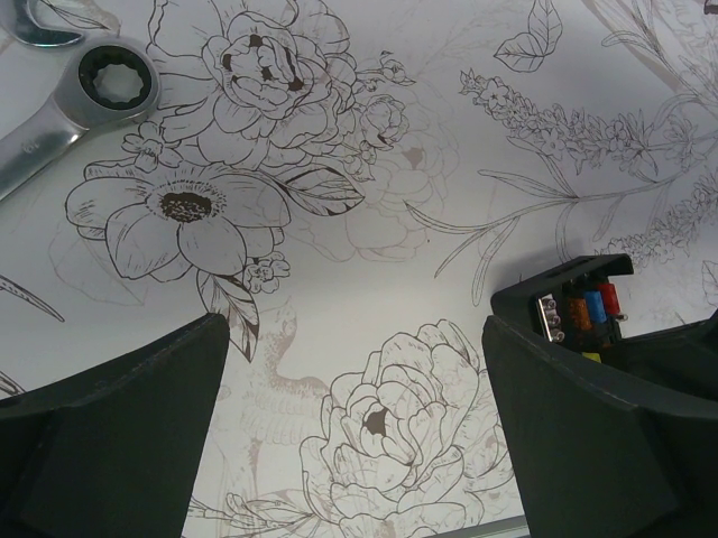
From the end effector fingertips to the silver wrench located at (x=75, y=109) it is 5.8 in.
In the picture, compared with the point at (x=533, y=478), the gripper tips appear higher.
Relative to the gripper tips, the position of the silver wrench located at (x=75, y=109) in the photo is higher.
